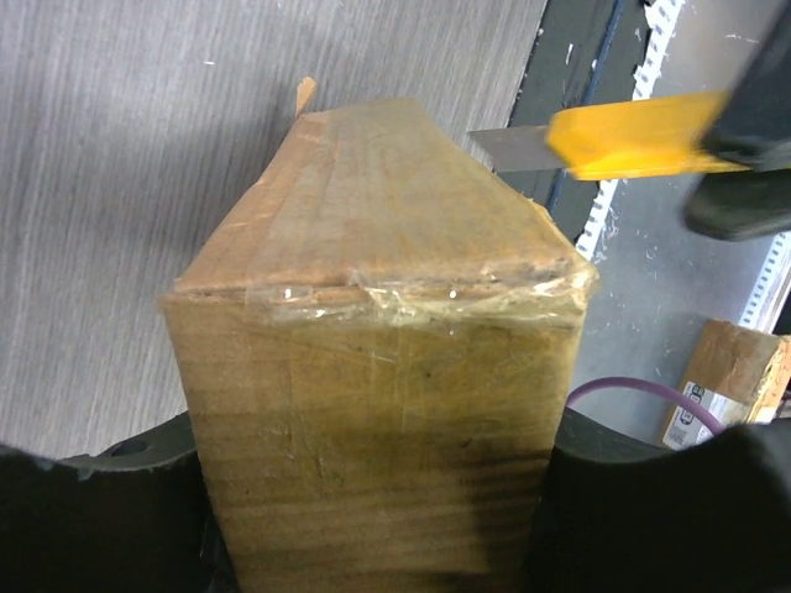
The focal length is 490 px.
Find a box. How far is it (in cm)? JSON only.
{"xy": [375, 321], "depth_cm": 5.7}
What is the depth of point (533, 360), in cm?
6.1
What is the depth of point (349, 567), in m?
0.076
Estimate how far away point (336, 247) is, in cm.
6.2
